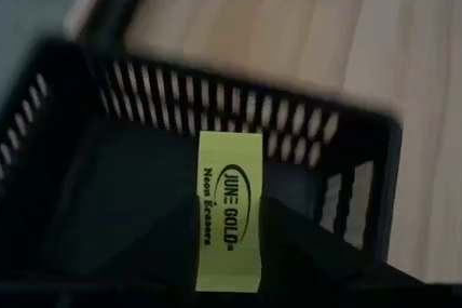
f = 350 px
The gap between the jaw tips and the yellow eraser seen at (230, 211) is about 9 millimeters.
